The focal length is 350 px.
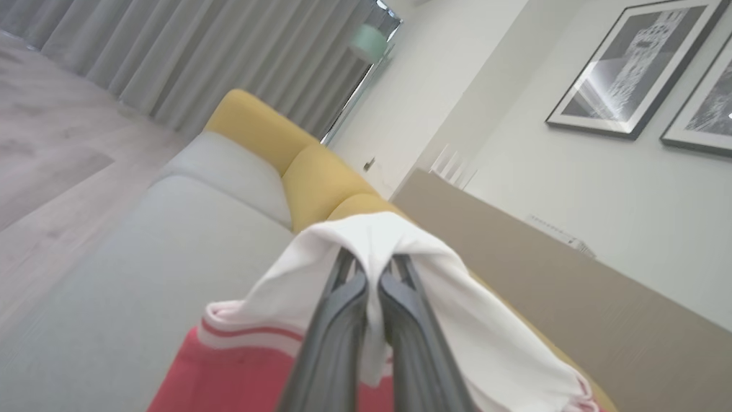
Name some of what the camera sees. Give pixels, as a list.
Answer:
- white sleeve [485,342]

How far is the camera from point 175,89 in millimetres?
3066

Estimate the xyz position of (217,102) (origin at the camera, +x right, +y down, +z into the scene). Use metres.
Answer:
(-1.355, -0.951, 3.219)

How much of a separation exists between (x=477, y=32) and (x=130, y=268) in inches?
81.49

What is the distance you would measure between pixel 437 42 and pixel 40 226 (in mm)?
2366

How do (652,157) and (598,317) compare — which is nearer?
(598,317)

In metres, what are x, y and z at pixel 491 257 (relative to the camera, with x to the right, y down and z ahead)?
(0.399, 0.165, 1.111)

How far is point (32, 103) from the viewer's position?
1814 mm

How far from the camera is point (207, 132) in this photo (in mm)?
2255

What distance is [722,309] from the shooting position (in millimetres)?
780

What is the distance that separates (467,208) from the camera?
133.0cm

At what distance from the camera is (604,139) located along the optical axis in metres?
1.292

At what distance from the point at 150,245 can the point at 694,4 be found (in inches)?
75.62

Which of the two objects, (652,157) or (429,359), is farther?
(652,157)

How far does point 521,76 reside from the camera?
1830mm

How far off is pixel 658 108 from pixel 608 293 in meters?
0.798

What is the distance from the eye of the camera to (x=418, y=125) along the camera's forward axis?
2.000 m
